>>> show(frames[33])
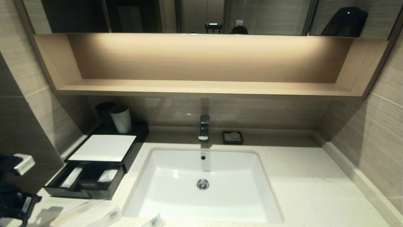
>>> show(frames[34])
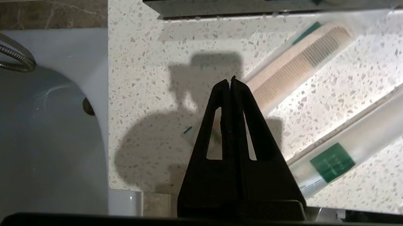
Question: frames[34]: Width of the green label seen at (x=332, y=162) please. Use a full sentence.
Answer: The span of the green label seen at (x=332, y=162) from edge to edge is 2.7 cm.

